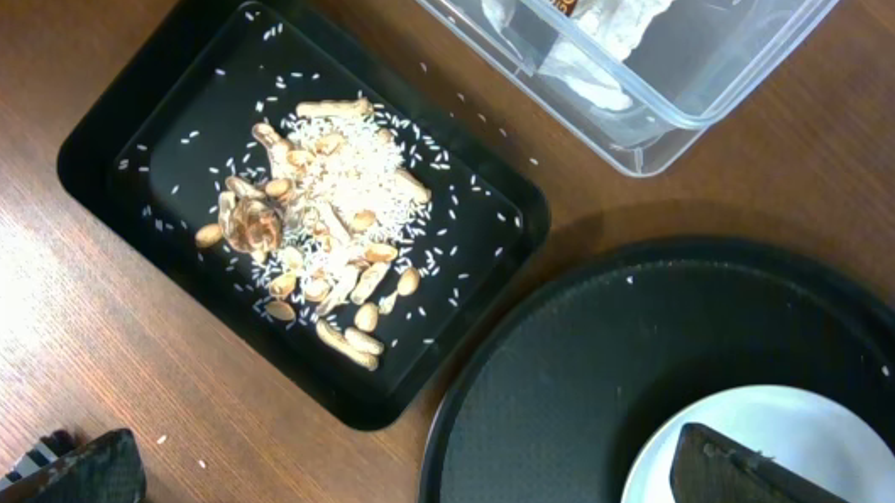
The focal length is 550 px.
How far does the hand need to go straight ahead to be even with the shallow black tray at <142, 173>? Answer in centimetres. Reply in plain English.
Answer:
29.6 centimeters from the fingertips.
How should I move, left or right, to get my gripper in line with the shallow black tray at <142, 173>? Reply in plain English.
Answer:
I'd say left.
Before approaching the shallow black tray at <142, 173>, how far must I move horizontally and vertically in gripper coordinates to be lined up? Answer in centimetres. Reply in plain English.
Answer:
Move the gripper 18.8 centimeters to the left and 3.9 centimeters down.
